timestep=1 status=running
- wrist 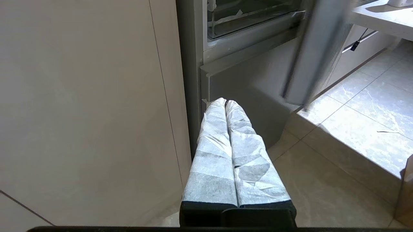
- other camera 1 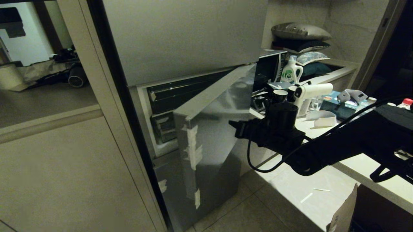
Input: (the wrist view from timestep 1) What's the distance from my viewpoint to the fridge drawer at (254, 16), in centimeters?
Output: 70.9
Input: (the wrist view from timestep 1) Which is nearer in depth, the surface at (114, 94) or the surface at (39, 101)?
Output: surface at (39, 101)
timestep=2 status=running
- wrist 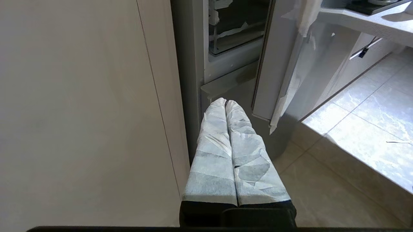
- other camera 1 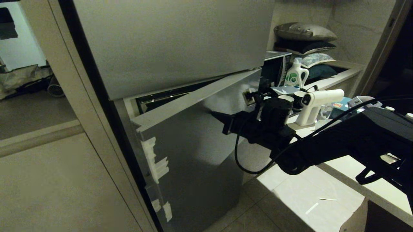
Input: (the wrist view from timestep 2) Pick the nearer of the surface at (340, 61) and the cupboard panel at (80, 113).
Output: cupboard panel at (80, 113)
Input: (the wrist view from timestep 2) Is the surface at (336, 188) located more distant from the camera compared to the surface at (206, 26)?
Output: Yes.
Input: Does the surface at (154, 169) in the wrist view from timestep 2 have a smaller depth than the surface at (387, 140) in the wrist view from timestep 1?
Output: Yes.
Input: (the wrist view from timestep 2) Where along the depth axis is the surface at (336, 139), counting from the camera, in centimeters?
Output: 144.2
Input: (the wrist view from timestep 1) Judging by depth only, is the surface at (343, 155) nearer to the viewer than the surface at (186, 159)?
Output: No.
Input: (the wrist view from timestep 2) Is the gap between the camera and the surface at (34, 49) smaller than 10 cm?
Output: No.
